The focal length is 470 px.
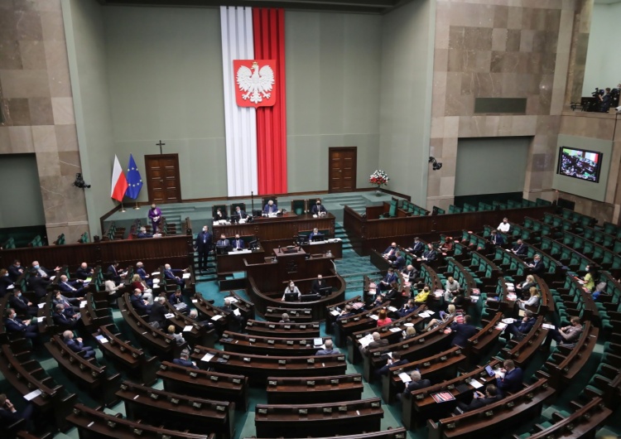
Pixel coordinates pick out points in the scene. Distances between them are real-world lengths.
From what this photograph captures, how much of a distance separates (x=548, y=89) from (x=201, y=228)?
1368 centimetres

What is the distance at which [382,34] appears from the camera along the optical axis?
61.8 ft

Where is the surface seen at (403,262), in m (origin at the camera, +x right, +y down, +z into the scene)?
(2.47, 1.15, 12.57)

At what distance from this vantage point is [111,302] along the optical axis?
1067 cm

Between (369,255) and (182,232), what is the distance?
19.7 ft

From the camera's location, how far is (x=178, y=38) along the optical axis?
55.7 ft

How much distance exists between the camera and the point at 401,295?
1049 cm

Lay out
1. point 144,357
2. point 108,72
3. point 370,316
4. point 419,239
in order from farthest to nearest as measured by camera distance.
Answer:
point 108,72, point 419,239, point 370,316, point 144,357

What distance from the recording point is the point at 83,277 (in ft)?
37.6

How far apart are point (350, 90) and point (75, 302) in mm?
13066

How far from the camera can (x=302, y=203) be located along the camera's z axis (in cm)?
1590

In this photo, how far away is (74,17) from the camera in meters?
13.6

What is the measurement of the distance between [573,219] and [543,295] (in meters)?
7.24

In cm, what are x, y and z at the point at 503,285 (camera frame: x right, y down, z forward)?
(410, 140, 1012)

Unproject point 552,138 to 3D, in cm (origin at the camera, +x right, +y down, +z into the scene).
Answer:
(929, -310, 1822)

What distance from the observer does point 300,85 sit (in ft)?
60.3

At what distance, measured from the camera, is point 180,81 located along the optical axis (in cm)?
1728

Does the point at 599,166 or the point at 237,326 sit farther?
the point at 599,166

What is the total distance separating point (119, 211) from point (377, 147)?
33.8 feet

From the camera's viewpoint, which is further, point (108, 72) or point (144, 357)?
point (108, 72)

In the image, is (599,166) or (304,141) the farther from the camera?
(304,141)

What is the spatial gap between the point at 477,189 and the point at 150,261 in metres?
12.4

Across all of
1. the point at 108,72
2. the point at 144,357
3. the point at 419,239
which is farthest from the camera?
the point at 108,72
